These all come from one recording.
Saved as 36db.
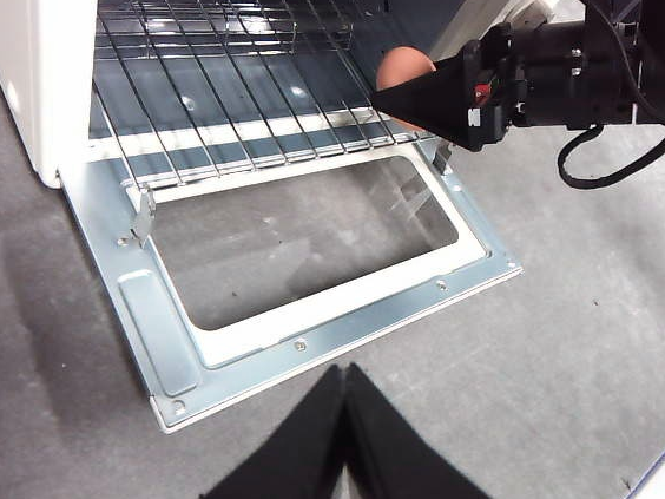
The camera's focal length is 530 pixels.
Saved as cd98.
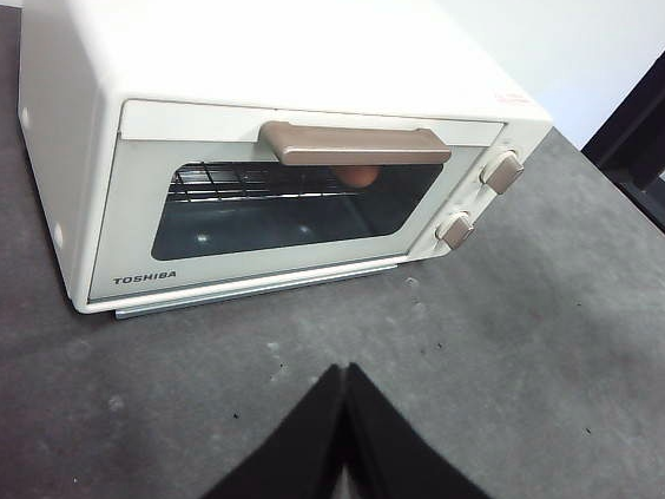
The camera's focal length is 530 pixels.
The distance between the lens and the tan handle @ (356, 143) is 318 millimetres.
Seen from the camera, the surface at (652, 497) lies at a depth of 493 millimetres.
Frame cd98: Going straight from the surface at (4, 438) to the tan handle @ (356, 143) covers 268 millimetres.
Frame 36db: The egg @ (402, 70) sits 365 millimetres from the camera.
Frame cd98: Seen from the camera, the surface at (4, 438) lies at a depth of 317 millimetres.
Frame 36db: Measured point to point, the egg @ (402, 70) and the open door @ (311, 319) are 180 millimetres apart.
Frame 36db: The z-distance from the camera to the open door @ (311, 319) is 327 millimetres.
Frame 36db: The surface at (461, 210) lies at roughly 439 millimetres from the camera.
